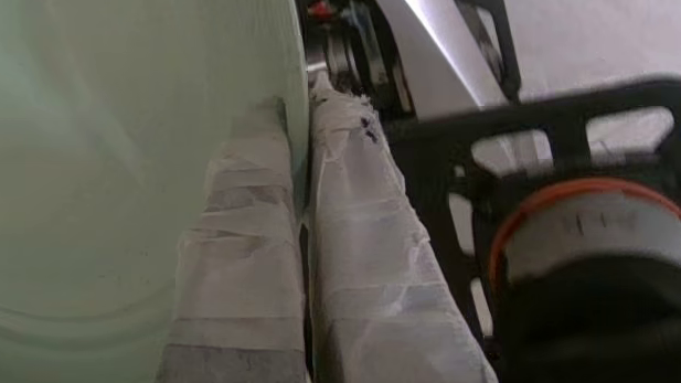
Quick one: the spot at pixel (3, 72) nearer the lens than the spot at pixel (496, 32)? (Y/N)
Answer: Y
Okay, the spot at pixel (542, 153) versus the spot at pixel (655, 56): which one's closer to the camera?
Answer: the spot at pixel (542, 153)
Work out how much farther the spot at pixel (626, 242) lies from the camera than the spot at pixel (89, 291) does.
Answer: 79 mm
What's the depth of the spot at pixel (553, 211) in this frame?
Answer: 301 mm
How far off is the spot at pixel (553, 211) from the spot at pixel (89, 291)?
Answer: 189 mm
Could you tell me how far apart the spot at pixel (542, 153) and the spot at pixel (655, 56) really are?
Answer: 850 mm
